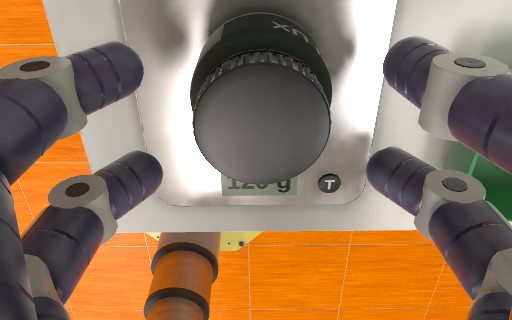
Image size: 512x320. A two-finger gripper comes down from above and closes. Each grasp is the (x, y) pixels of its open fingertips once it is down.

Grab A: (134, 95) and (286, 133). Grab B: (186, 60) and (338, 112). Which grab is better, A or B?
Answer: B

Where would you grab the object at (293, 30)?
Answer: [[182, 99], [343, 92]]

